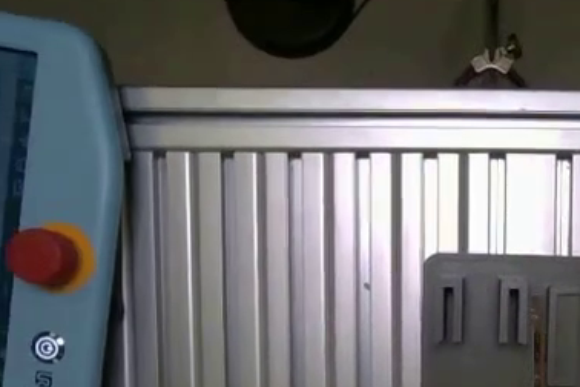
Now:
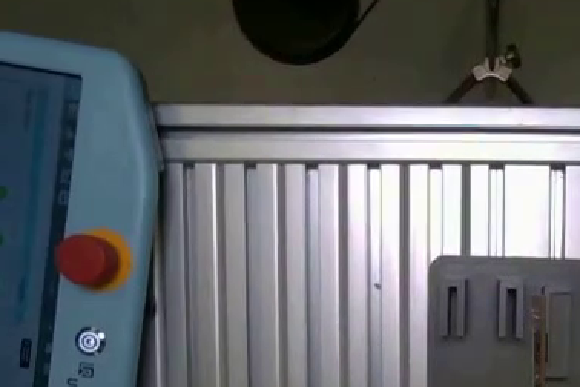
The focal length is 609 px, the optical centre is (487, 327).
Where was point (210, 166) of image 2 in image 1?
[183, 155]
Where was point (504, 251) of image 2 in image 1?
[505, 247]
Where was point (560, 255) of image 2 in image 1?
[567, 253]
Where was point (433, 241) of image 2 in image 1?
[428, 237]
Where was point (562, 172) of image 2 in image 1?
[569, 162]
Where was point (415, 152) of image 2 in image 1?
[407, 140]
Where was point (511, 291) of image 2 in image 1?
[514, 291]
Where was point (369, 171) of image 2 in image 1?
[357, 160]
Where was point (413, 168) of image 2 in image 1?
[406, 157]
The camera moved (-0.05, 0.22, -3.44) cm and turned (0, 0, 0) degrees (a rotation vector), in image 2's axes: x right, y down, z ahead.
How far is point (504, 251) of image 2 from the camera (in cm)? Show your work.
Same point in image 1: (505, 247)
Lens distortion: small
Corrected for the turn = (505, 247) rotated by (0, 0, 0) degrees = (505, 247)
Shift in y = 247 - 251 = -4 px, too small to triangulate
Estimated depth ≈ 39.3 cm
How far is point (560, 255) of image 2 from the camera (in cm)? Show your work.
Same point in image 1: (567, 253)
Lens distortion: small
Corrected for the turn = (567, 253) rotated by (0, 0, 0) degrees = (567, 253)
Shift in x = 567 - 560 = 7 px, too small to triangulate
Estimated depth ≈ 39.4 cm
